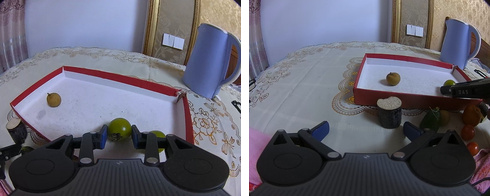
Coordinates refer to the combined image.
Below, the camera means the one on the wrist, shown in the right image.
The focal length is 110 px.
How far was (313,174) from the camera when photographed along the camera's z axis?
41 mm

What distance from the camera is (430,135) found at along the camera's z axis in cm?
7.9

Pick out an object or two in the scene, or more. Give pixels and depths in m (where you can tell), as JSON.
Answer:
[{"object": "green avocado", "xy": [430, 120], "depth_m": 0.130}, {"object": "red box", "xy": [399, 57], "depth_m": 0.307}, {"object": "brown longan", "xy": [393, 78], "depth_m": 0.221}, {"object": "dark sugarcane stub", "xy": [389, 113], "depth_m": 0.138}, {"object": "blue kettle", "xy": [458, 43]}, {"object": "orange fruit", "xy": [471, 115]}]

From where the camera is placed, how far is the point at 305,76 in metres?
0.28

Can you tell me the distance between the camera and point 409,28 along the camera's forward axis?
74.8 centimetres

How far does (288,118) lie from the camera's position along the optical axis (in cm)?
15.4

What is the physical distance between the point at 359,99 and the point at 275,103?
0.18 m

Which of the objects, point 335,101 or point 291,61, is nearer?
point 335,101

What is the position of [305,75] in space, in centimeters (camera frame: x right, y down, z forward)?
(-17.1, -5.5, 27.7)

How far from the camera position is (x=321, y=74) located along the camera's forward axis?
28.2cm

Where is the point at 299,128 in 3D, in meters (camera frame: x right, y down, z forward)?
(-0.101, 0.049, 0.142)

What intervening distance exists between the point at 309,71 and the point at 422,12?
97.4 centimetres

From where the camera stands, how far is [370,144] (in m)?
0.13

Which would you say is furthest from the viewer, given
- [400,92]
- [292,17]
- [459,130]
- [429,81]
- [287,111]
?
[292,17]

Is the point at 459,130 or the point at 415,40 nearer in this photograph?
the point at 459,130

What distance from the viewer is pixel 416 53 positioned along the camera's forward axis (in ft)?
1.52

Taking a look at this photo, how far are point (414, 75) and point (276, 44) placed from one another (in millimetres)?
1146

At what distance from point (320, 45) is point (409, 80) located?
1.856 ft
